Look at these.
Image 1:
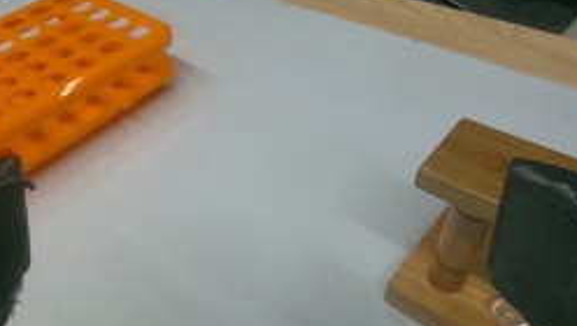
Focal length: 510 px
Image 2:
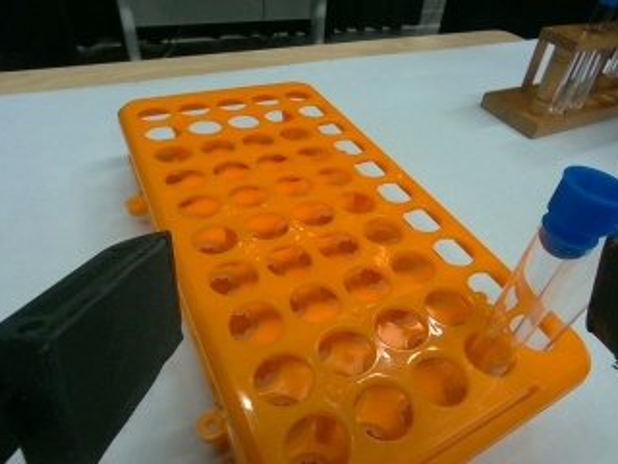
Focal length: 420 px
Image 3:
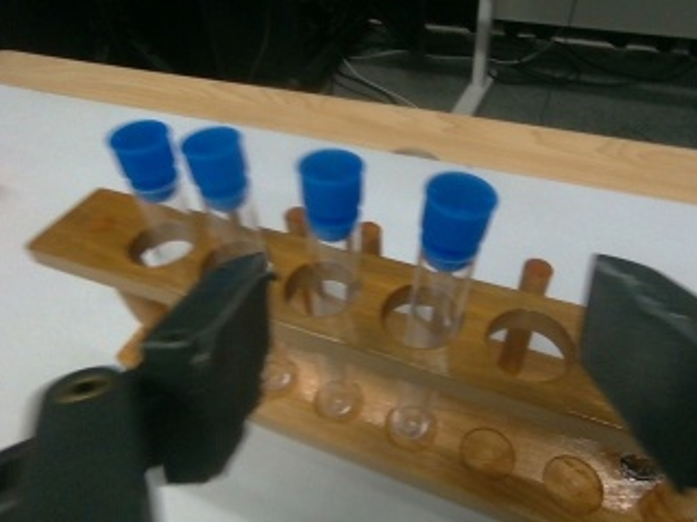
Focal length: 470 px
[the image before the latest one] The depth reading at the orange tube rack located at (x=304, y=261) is 17 cm.
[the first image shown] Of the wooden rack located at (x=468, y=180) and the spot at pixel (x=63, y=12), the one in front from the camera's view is the wooden rack located at (x=468, y=180).
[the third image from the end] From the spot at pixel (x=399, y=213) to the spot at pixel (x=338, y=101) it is 10 cm.
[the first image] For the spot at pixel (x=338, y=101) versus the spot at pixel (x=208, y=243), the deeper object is the spot at pixel (x=338, y=101).
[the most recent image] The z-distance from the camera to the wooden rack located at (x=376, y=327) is 13 cm.
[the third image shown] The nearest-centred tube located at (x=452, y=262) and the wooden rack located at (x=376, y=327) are 3 cm apart.
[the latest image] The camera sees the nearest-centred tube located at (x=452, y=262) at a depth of 11 cm.
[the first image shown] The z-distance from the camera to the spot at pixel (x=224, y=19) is 43 cm.
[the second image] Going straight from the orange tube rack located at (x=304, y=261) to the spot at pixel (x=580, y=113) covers 36 cm.
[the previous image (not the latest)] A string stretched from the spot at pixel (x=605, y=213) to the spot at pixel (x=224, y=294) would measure 12 cm.
